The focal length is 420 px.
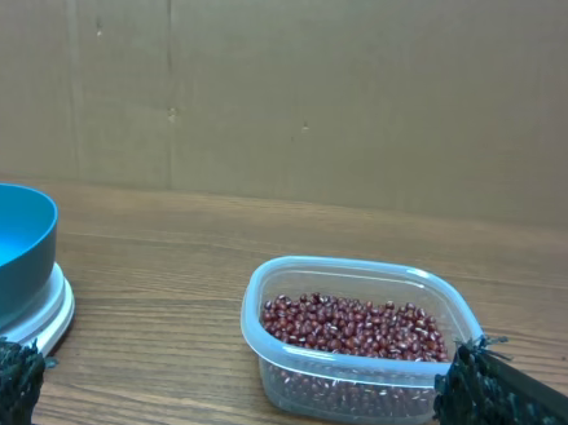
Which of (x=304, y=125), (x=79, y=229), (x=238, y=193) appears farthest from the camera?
(x=238, y=193)

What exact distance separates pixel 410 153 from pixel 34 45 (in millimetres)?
551

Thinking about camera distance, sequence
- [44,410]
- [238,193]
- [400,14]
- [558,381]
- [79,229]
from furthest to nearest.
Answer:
[238,193], [400,14], [79,229], [558,381], [44,410]

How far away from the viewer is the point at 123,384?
30.3 centimetres

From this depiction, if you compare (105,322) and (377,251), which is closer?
(105,322)

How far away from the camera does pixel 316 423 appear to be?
295 millimetres

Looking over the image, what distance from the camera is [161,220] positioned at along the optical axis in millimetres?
543

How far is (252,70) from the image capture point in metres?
0.56

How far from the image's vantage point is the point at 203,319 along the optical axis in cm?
37.8

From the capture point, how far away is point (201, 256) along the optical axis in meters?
0.47

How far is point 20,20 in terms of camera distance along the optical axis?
54.1cm

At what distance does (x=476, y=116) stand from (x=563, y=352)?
319mm

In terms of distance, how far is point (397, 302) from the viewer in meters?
0.35

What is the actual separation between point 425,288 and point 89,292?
30.6 cm

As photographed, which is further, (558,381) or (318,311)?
(558,381)

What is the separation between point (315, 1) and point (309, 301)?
38.5 cm

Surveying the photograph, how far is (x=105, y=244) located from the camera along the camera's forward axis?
1.560 feet

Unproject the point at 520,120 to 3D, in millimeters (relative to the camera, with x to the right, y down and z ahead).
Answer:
(314, -123, 587)

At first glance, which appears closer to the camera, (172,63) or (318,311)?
(318,311)

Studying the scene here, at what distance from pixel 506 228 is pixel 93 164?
61.7 cm

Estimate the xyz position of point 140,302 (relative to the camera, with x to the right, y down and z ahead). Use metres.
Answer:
(-0.137, 0.086, 0.389)

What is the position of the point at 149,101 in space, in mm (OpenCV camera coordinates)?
(-193, -159, 585)

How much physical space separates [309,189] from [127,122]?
287mm
